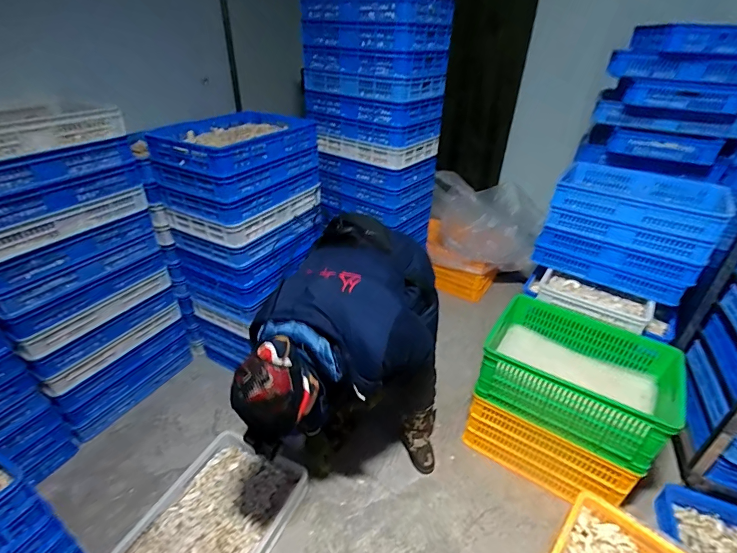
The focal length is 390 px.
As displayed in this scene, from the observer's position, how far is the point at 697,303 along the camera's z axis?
172.8 cm

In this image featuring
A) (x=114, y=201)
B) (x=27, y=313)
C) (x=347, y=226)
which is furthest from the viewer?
(x=114, y=201)

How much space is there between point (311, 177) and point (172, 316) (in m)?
0.964

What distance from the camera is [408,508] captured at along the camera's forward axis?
147.4 centimetres

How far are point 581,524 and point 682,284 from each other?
0.978 metres

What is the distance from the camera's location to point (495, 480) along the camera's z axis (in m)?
1.564

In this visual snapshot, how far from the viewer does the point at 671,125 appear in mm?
1724

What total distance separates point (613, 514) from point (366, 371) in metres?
0.944

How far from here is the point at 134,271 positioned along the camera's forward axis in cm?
161.9

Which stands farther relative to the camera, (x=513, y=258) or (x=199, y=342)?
(x=513, y=258)

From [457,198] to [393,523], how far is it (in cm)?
214.1

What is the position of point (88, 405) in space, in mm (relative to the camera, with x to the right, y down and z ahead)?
(-1174, 539, 1625)

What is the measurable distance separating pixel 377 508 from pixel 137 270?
1.363 m

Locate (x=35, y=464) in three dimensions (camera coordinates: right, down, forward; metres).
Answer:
(-1.246, 0.702, 1.453)

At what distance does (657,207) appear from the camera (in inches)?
57.08

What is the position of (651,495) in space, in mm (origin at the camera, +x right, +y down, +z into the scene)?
(1124, 871, 1533)

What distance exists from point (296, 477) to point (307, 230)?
1066 millimetres

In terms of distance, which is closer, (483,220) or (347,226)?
(347,226)

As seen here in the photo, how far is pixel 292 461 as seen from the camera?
60.86 inches

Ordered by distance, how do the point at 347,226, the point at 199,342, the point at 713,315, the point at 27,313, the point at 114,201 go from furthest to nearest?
the point at 199,342, the point at 713,315, the point at 114,201, the point at 27,313, the point at 347,226

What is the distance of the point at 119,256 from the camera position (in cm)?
154.3

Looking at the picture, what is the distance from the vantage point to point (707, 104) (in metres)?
1.629

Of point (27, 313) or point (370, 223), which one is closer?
point (370, 223)
